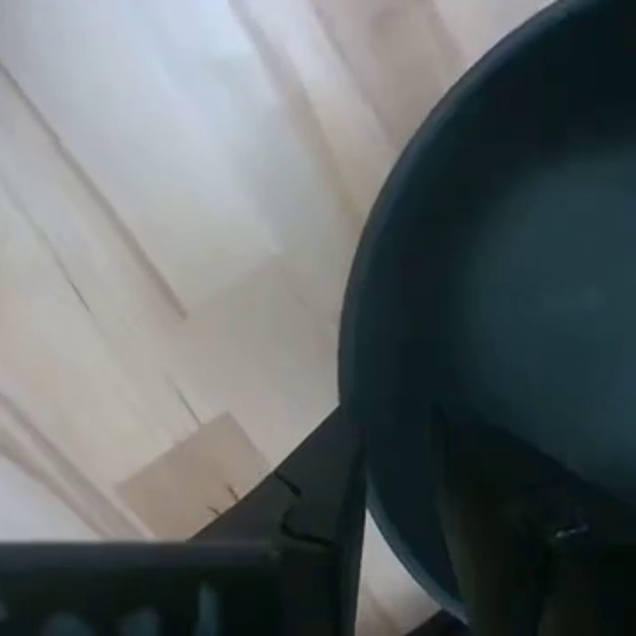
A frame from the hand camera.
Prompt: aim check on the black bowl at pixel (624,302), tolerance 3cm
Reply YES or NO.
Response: NO

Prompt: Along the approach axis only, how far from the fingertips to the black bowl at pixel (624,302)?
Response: About 50mm, forward only.

